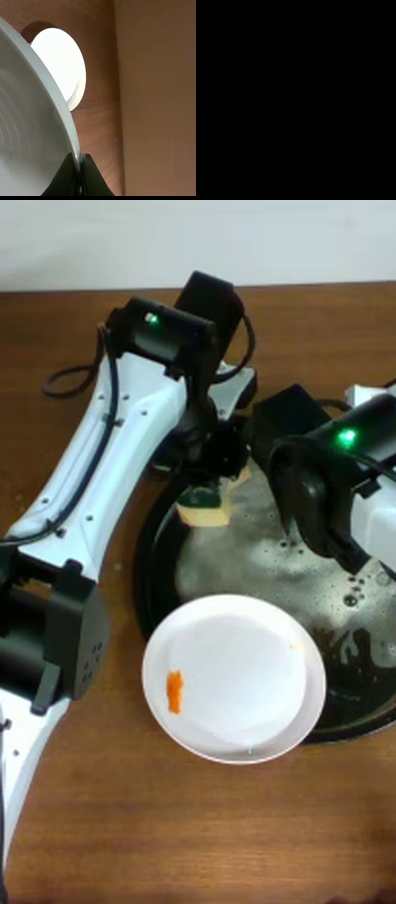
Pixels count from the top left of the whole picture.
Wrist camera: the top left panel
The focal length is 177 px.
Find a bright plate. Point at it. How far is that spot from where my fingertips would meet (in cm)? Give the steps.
Where the fingertips would meet: at (77, 162), depth ≈ 9.5 cm
Bright plate: at (60, 60), depth ≈ 41.4 cm
Ahead = object depth - fingertip depth = 41.4 - 9.5 = 31.9 cm
Right of the fingertips ≈ -4.0 cm
Down from the fingertips ≈ -12.1 cm
Total distance = √(ahead² + right² + down²) = √(31.9² + (-4.0)² + (-12.1)²) = 34.4 cm
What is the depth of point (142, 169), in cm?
65.7
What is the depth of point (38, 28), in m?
0.38
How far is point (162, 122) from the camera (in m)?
0.60
